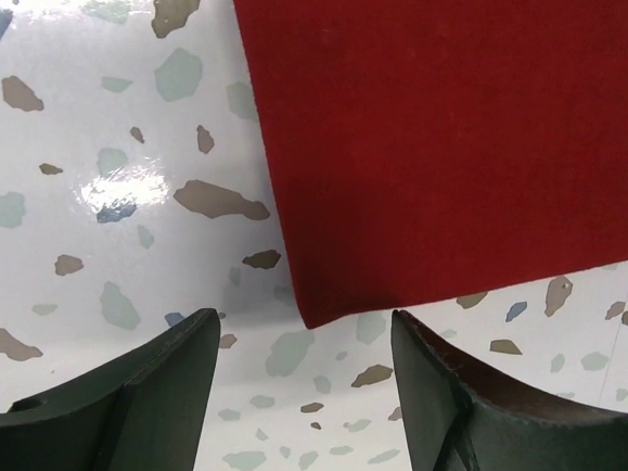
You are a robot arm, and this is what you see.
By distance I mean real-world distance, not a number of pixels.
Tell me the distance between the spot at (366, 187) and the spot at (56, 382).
Approx. 14.3 centimeters

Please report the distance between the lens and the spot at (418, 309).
Approx. 17.2 centimeters

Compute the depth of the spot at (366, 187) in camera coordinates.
Approx. 14.1 centimeters

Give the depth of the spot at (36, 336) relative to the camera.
Approx. 15.8 centimeters

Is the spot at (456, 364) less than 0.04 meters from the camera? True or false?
False

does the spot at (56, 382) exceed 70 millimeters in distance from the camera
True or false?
True

